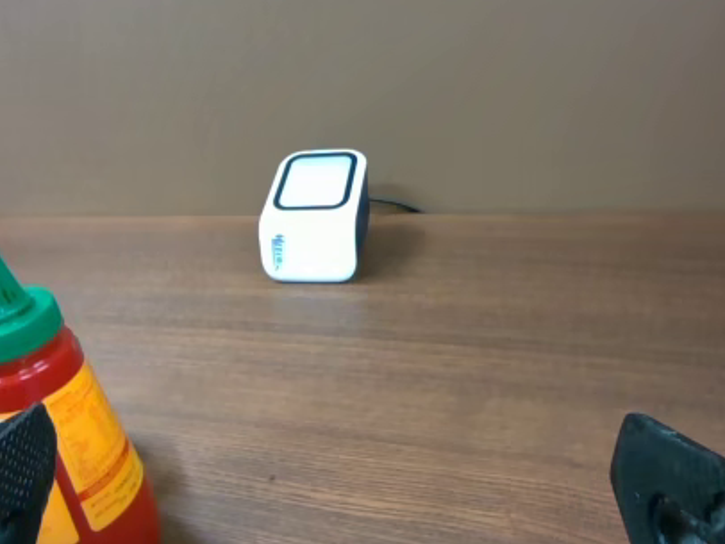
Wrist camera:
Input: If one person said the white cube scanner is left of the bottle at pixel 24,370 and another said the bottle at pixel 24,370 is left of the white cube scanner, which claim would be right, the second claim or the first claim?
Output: the second claim
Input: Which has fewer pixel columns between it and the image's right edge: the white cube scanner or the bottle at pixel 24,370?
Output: the white cube scanner
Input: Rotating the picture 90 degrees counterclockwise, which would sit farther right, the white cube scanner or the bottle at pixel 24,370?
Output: the bottle
